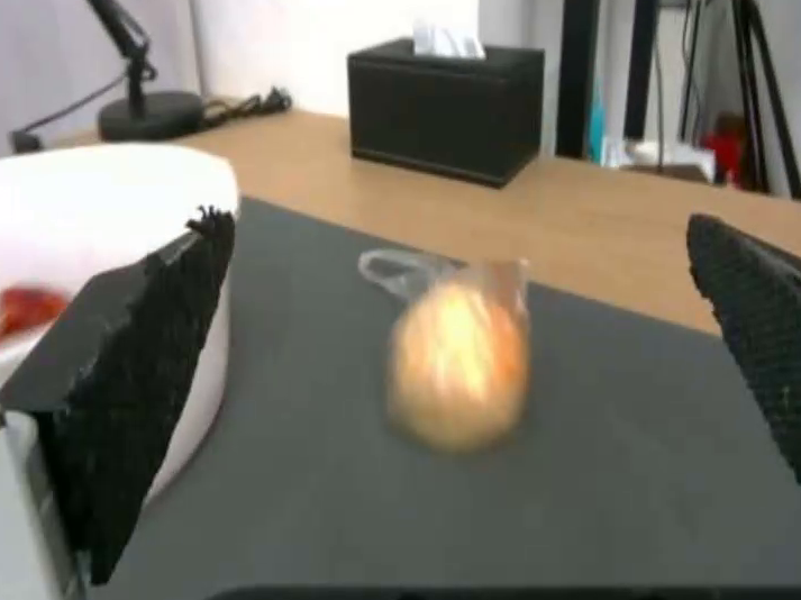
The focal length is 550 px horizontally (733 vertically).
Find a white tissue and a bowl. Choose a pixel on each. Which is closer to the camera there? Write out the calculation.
White tissue: pixel (434, 41), depth: about 63.5 cm
Bowl: pixel (52, 217), depth: about 35.5 cm
Depths: 35.5 < 63.5
Answer: bowl
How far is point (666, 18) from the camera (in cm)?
155.2
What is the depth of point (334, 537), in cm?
25.9
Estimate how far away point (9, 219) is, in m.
0.342
